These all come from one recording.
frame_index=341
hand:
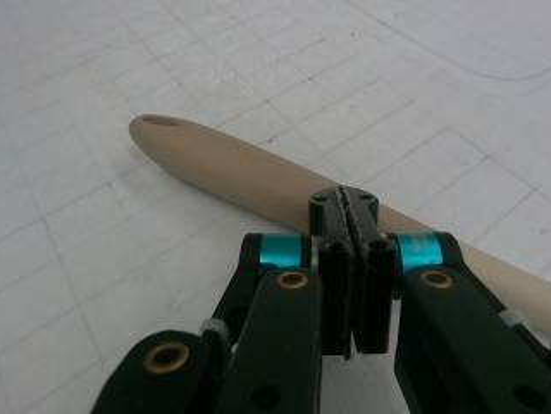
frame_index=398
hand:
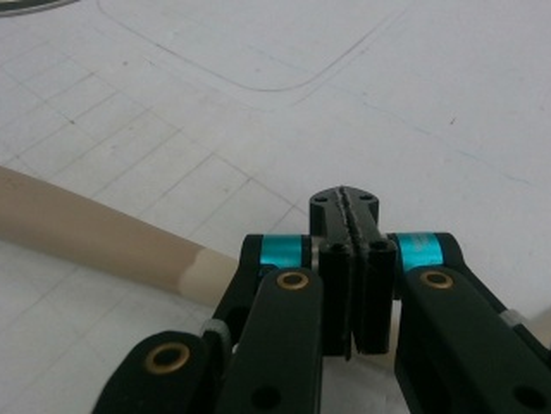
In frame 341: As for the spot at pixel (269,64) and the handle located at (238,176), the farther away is the spot at pixel (269,64).
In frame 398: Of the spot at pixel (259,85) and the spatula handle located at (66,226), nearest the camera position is the spatula handle located at (66,226).
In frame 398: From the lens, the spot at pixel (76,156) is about fifteen centimetres away.
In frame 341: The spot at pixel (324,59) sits seventeen centimetres from the camera.
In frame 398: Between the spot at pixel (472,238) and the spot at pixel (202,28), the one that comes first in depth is the spot at pixel (472,238).
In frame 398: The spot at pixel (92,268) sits twelve centimetres from the camera.
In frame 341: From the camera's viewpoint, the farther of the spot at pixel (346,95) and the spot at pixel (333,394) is the spot at pixel (346,95).
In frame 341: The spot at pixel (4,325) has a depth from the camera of twelve centimetres.
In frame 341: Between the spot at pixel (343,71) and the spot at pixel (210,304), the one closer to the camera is the spot at pixel (210,304).
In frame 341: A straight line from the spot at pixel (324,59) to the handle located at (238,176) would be ten centimetres long.
